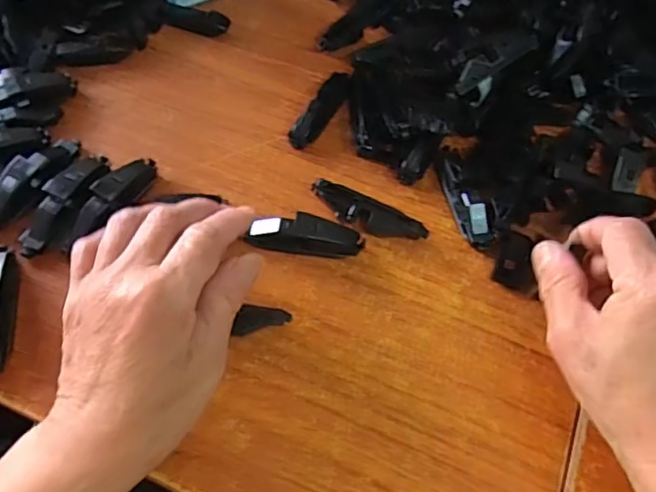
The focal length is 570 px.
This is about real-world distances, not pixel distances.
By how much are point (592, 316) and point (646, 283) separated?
3.3 centimetres

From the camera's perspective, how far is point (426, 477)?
31.2 centimetres

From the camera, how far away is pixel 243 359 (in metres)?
0.334

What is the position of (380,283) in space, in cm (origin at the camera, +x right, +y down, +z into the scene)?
(3.3, 2.4, 36.8)

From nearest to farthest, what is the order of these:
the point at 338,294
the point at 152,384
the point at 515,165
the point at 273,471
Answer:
the point at 152,384 < the point at 273,471 < the point at 338,294 < the point at 515,165

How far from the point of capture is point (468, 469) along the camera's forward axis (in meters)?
0.316

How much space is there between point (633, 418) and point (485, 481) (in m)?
0.084

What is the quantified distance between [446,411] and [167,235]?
0.185m

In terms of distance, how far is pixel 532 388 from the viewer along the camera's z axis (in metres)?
0.342

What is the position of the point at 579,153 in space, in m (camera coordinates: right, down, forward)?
(0.184, -0.068, 0.427)

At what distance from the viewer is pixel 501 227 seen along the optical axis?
38.1 cm

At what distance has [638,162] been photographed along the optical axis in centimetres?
41.4

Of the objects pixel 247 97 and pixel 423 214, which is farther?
pixel 247 97

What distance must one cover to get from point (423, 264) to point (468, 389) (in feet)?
0.276

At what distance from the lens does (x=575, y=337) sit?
292 mm

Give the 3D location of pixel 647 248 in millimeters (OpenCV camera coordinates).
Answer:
(156, 1, 286)

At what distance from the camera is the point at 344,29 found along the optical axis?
18.17 inches

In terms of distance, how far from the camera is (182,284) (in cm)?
26.9

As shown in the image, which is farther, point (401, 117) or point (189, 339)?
point (401, 117)

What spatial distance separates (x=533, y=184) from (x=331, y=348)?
0.587 ft

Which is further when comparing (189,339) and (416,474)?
(416,474)

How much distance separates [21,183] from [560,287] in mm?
330

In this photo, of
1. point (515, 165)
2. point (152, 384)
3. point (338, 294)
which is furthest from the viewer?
point (515, 165)
